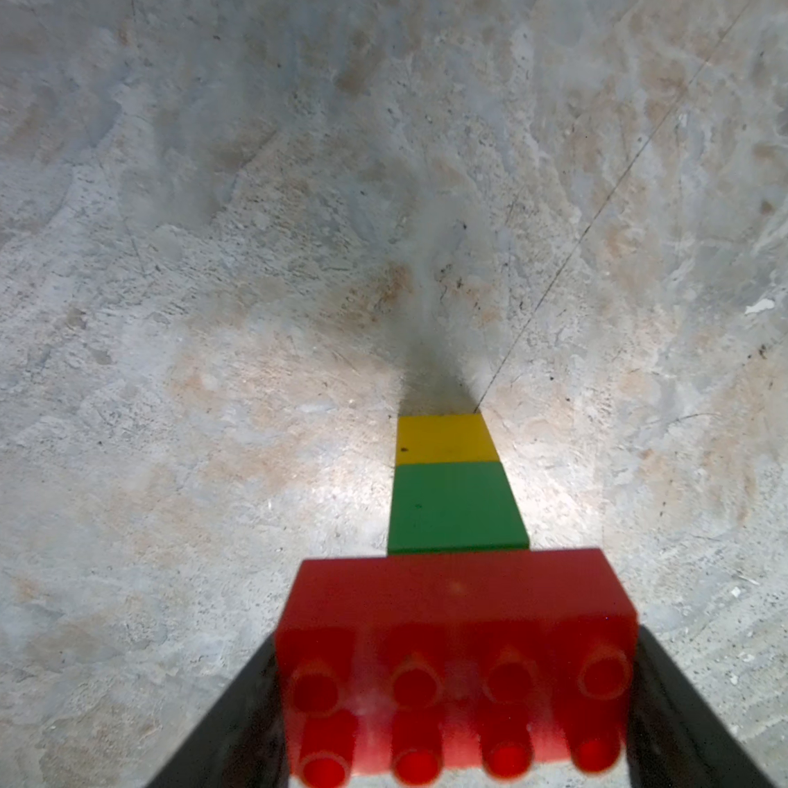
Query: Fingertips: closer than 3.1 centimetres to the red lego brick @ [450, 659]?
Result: Yes.
